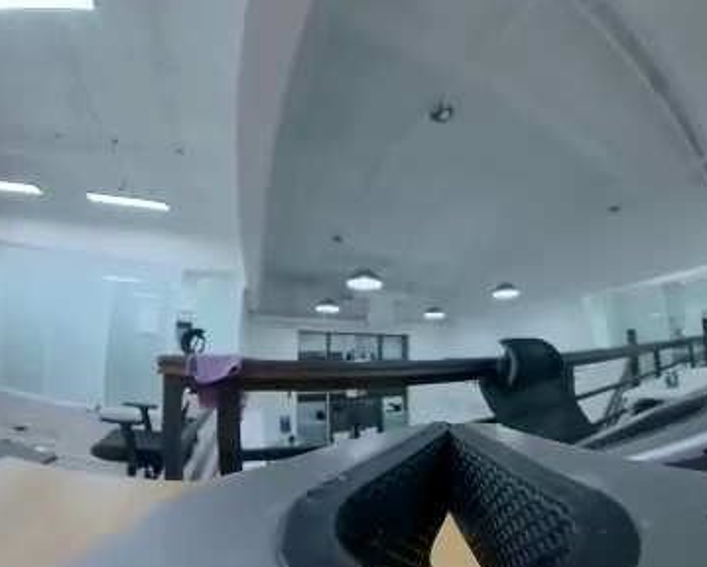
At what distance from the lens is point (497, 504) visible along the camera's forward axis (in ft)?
0.223

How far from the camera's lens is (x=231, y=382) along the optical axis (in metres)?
0.746

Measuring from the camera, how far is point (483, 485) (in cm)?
7.5

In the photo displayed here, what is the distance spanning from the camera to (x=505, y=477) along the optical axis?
67 millimetres

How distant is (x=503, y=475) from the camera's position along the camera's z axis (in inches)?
2.66

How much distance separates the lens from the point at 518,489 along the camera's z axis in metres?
0.061

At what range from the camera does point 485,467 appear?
0.076 metres
